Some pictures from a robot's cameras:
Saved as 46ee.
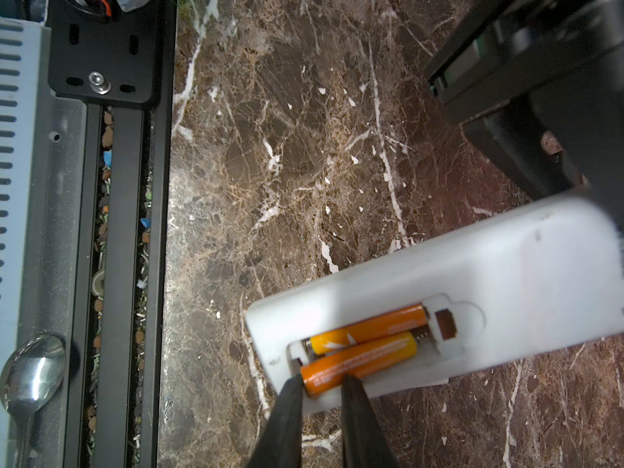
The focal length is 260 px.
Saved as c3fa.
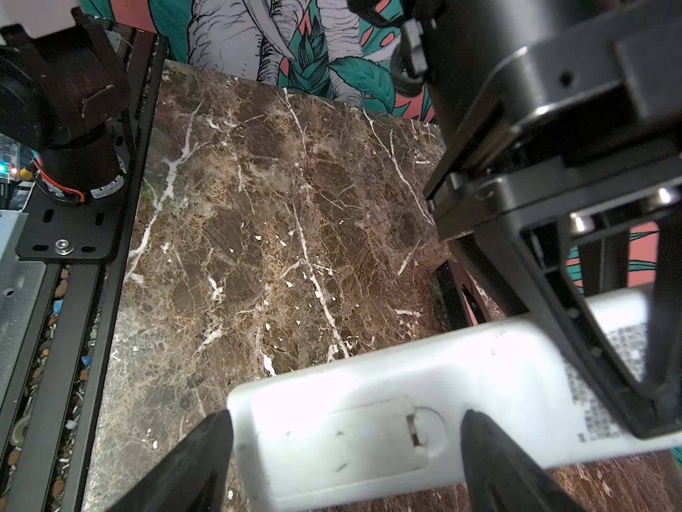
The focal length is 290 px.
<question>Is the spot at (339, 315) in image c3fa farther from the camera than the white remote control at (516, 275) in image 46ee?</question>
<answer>Yes</answer>
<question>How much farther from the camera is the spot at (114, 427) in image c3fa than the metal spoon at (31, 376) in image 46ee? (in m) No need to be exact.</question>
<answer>0.04</answer>
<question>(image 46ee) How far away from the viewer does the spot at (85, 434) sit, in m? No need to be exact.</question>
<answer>0.20</answer>
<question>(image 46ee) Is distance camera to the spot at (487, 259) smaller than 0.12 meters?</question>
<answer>Yes</answer>
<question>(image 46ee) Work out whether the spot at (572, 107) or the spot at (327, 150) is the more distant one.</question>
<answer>spot at (327, 150)</answer>
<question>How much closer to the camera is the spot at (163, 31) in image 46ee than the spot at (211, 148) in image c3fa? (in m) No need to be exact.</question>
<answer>0.18</answer>
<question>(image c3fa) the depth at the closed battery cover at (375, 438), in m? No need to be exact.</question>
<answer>0.10</answer>
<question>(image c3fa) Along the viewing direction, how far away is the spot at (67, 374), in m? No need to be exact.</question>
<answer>0.24</answer>
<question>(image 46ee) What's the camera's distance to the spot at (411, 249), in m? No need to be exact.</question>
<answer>0.09</answer>
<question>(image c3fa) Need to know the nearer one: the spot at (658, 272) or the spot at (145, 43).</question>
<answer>spot at (658, 272)</answer>
